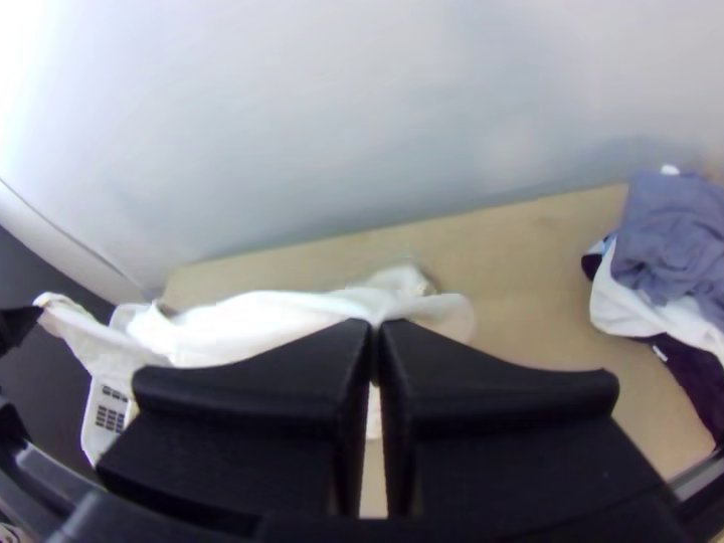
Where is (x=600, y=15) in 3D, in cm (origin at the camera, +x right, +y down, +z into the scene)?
(27.4, -28.4, 23.9)

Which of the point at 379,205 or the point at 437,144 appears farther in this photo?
the point at 379,205

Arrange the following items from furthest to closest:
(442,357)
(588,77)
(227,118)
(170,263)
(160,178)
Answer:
(170,263), (160,178), (227,118), (588,77), (442,357)

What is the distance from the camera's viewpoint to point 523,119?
39.2 cm

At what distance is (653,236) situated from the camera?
220 mm

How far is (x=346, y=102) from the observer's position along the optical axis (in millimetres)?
407

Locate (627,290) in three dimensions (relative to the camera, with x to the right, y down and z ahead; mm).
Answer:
(252, 26, 258)

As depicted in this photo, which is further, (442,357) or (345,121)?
(345,121)

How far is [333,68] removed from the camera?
0.365 meters

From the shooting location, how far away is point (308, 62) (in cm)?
35.8

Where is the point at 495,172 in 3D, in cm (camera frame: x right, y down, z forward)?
(20.2, -14.7, 48.1)

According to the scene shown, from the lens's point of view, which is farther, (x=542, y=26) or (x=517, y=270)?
(x=517, y=270)

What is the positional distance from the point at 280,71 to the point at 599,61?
0.408m

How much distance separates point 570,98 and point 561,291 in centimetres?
25.4

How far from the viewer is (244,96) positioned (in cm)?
40.4

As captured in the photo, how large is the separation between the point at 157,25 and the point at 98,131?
0.891 ft

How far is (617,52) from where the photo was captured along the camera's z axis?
0.894ft

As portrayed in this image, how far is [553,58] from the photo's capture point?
308 mm

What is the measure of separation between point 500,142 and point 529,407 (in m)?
0.473

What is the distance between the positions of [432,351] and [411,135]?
0.432 m

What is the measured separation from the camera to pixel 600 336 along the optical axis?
327 mm

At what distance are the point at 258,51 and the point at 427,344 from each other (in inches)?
16.32

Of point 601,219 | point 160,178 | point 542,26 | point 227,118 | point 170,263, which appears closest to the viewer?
point 542,26
